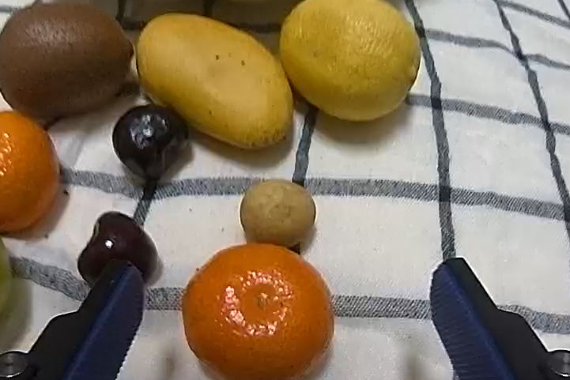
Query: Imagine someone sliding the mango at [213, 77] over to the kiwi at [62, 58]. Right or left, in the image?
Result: Left.
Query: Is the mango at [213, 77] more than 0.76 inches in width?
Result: Yes.
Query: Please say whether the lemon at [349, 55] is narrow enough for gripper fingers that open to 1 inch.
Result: No.
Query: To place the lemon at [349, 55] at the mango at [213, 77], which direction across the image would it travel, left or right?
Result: Left.
